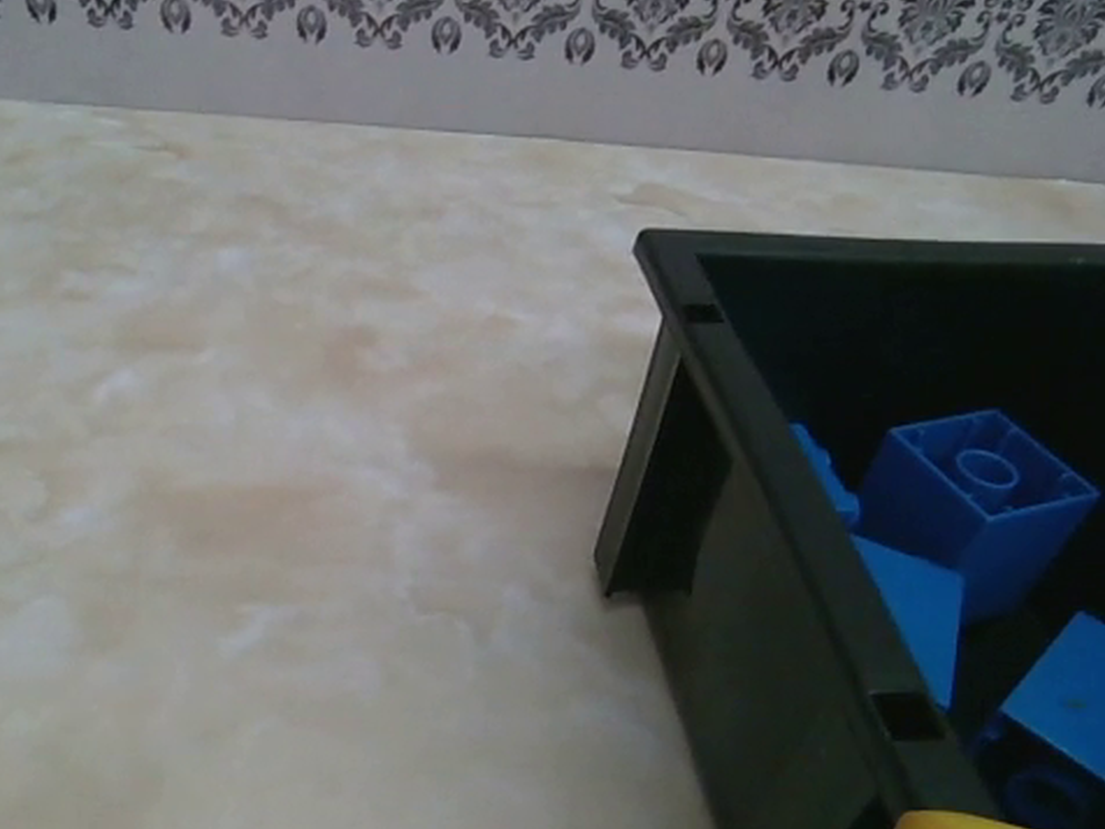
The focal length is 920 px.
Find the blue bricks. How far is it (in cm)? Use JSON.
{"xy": [976, 502], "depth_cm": 19.2}
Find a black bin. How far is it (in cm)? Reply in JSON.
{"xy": [739, 656], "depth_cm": 16.1}
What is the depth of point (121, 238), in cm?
34.0
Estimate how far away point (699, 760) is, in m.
0.187
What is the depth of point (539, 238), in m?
0.360
